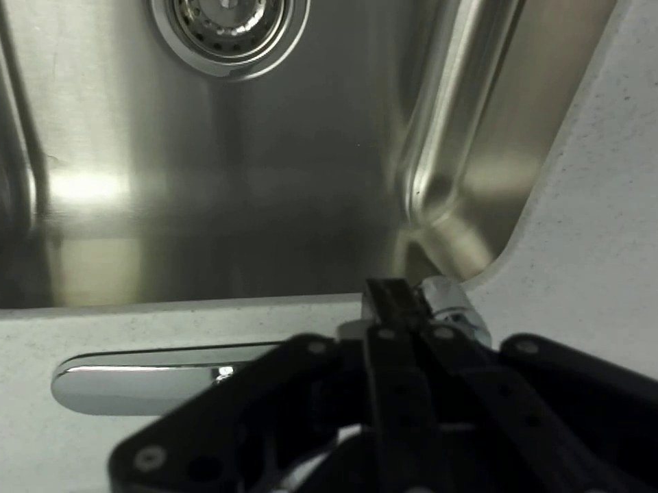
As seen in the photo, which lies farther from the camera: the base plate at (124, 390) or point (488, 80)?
point (488, 80)
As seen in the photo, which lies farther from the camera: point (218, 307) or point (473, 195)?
point (473, 195)
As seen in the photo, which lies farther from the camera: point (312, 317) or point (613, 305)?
point (613, 305)
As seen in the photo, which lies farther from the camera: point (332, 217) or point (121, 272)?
point (332, 217)
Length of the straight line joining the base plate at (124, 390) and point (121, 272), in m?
0.092 m
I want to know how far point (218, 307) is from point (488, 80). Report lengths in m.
0.277 m
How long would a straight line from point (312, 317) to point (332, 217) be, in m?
0.151 m
